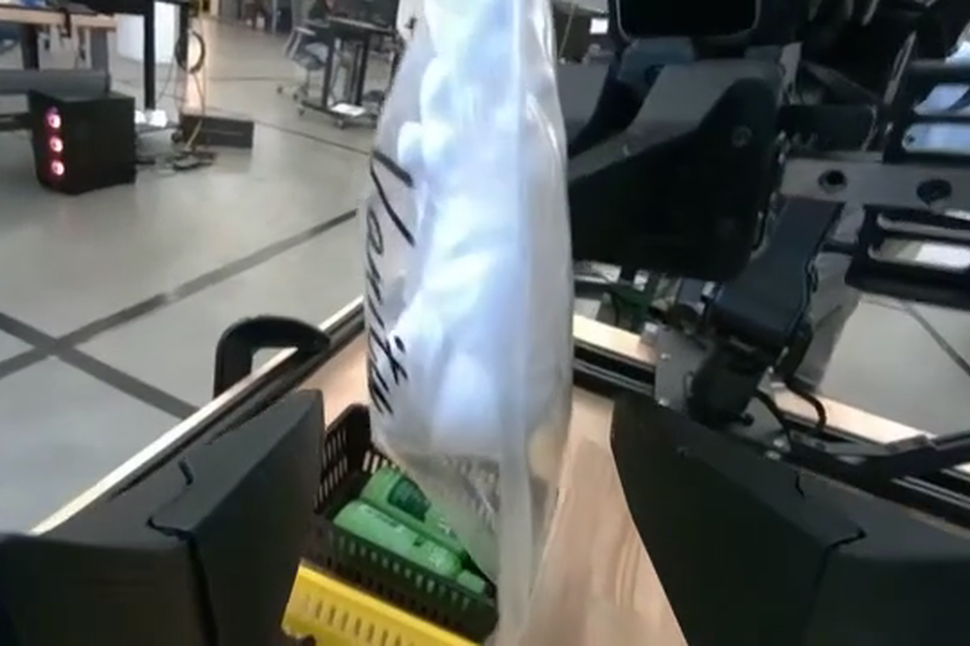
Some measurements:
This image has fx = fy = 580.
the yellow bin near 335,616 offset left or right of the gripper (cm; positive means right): -5
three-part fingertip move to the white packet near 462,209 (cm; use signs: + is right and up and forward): +0, +4, -2
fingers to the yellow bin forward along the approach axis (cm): 12
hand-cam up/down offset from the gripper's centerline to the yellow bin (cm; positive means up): -18
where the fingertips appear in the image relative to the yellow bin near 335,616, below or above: above
